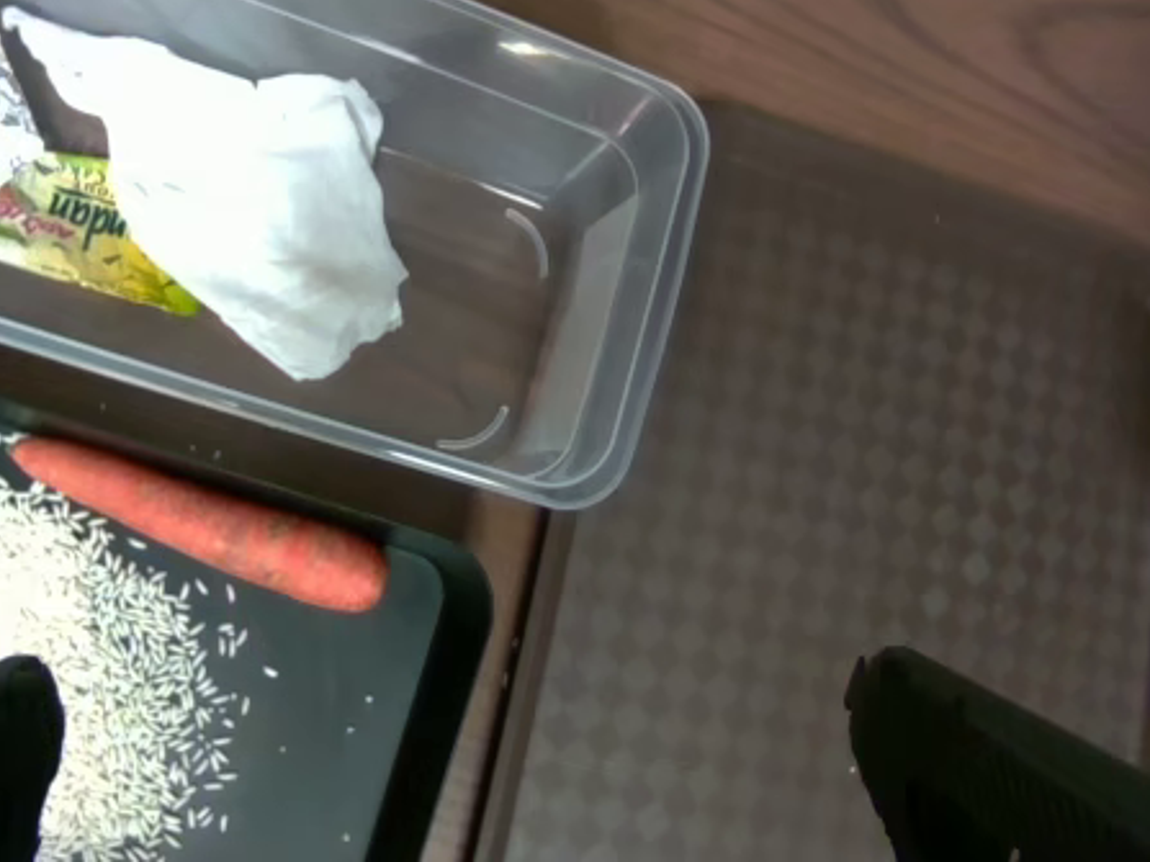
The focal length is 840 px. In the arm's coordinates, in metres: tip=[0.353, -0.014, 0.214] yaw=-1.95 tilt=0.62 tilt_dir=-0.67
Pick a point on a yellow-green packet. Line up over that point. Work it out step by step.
Yellow-green packet: pixel (55, 230)
Going straight down, the gripper lands at: (341, 571)
Error right in the image ≈ -0.102 m
Error up in the image ≈ 0.116 m
Image right, in the arm's axes = (cos(yaw), sin(yaw)) = (cos(-1.95), sin(-1.95)) = (-0.370, -0.929)
Image up, in the arm's axes = (-sin(yaw), cos(yaw)) = (0.929, -0.370)
Move = error right * image right + error up * image up = -0.102 * (-0.370, -0.929) + 0.116 * (0.929, -0.370) = (0.146, 0.052) m
New position = tip + move = (0.353, -0.014) + (0.146, 0.052) = (0.499, 0.038) m
Distance to move = sqrt(0.146^2 + 0.052^2) = 0.155 m
Lined up before moving (within 0.02 m)? 0.155 >= 0.02, so no
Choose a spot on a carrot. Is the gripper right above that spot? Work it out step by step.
Carrot: pixel (284, 551)
Going straight down, the gripper lands at: (341, 571)
Error right in the image ≈ -0.020 m
Error up in the image ≈ 0.006 m
Image right, in the arm's axes = (cos(yaw), sin(yaw)) = (cos(-1.95), sin(-1.95)) = (-0.370, -0.929)
Image up, in the arm's axes = (-sin(yaw), cos(yaw)) = (0.929, -0.370)
Move = error right * image right + error up * image up = -0.020 * (-0.370, -0.929) + 0.006 * (0.929, -0.370) = (0.013, 0.016) m
New position = tip + move = (0.353, -0.014) + (0.013, 0.016) = (0.366, 0.002) m
Distance to move = sqrt(0.013^2 + 0.016^2) = 0.021 m
Lined up (within 0.02 m)? 0.021 >= 0.02, so no
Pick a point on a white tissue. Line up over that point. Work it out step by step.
White tissue: pixel (250, 201)
Going straight down, the gripper lands at: (341, 571)
Error right in the image ≈ -0.035 m
Error up in the image ≈ 0.126 m
Image right, in the arm's axes = (cos(yaw), sin(yaw)) = (cos(-1.95), sin(-1.95)) = (-0.370, -0.929)
Image up, in the arm's axes = (-sin(yaw), cos(yaw)) = (0.929, -0.370)
Move = error right * image right + error up * image up = -0.035 * (-0.370, -0.929) + 0.126 * (0.929, -0.370) = (0.130, -0.014) m
New position = tip + move = (0.353, -0.014) + (0.130, -0.014) = (0.483, -0.028) m
Distance to move = sqrt(0.130^2 + (-0.014)^2) = 0.131 m
Lined up before moving (within 0.02 m)? 0.131 >= 0.02, so no
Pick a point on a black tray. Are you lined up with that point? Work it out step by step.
Black tray: pixel (376, 670)
Going straight down, the gripper lands at: (341, 571)
Error right in the image ≈ 0.015 m
Error up in the image ≈ -0.038 m
Image right, in the arm's axes = (cos(yaw), sin(yaw)) = (cos(-1.95), sin(-1.95)) = (-0.370, -0.929)
Image up, in the arm's axes = (-sin(yaw), cos(yaw)) = (0.929, -0.370)
Move = error right * image right + error up * image up = 0.015 * (-0.370, -0.929) + (-0.038) * (0.929, -0.370) = (-0.041, 0.000) m
New position = tip + move = (0.353, -0.014) + (-0.041, 0.000) = (0.312, -0.014) m
Distance to move = sqrt((-0.041)^2 + 0.000^2) = 0.041 m
Lined up (within 0.02 m)? 0.041 >= 0.02, so no
